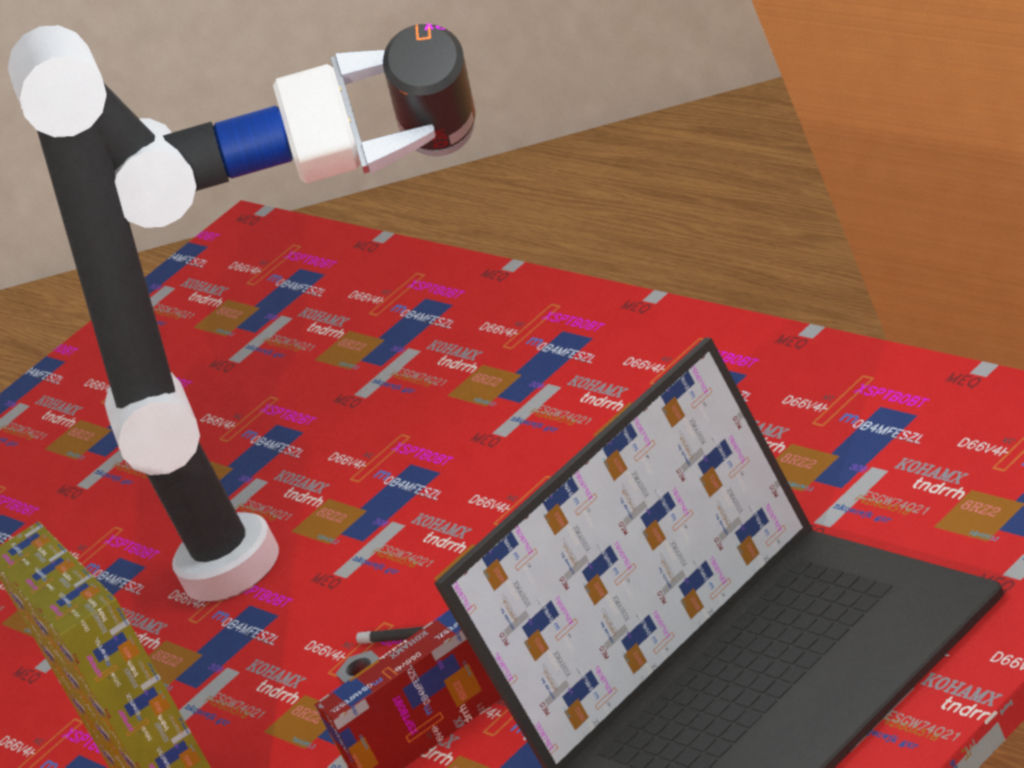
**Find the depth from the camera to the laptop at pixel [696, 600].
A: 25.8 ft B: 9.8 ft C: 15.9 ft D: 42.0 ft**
B

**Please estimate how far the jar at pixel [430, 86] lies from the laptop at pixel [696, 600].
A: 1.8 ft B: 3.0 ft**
A

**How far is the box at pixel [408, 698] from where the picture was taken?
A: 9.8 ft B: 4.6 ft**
A

